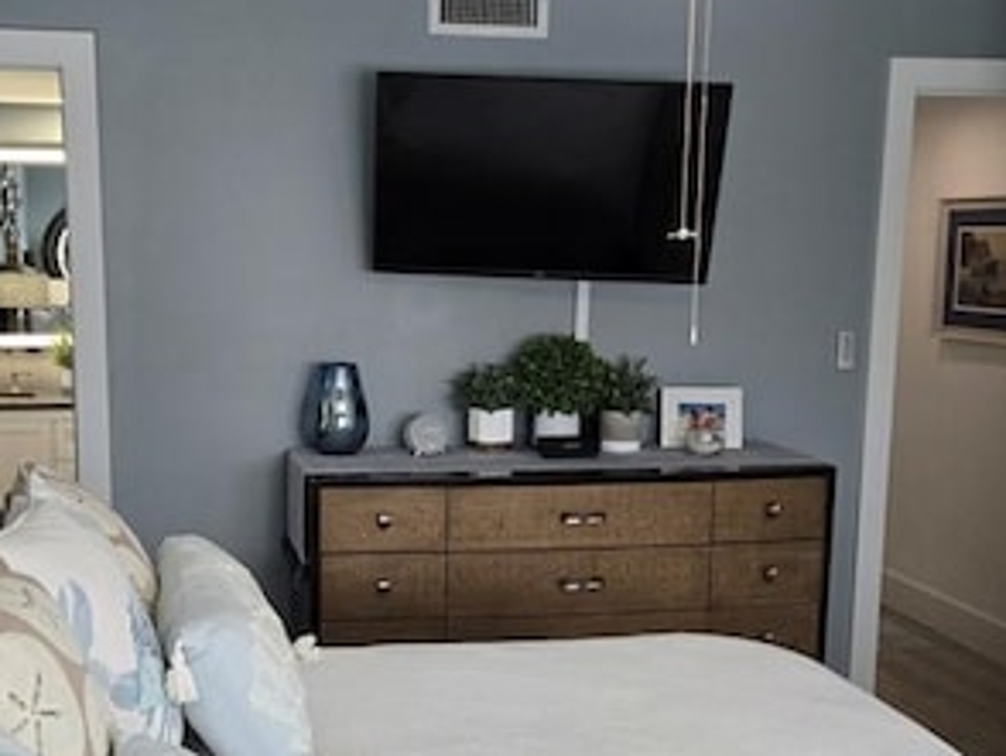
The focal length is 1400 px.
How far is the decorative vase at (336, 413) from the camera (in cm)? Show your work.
Edges: (335, 360), (335, 455)
True size ≈ 27.9 cm
Size in the image = 455 - 360 = 95 px
Depth = focal length * true size / size in the image = 1400 * 27.9 / 95 = 411.2 cm
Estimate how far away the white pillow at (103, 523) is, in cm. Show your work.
Edges: (18, 480), (158, 577)
True size ≈ 29.7 cm
Size in the image = sqrt((158 - 18)^2 + (577 - 480)^2) = 170 px
Depth = focal length * true size / size in the image = 1400 * 29.7 / 170 = 244.6 cm
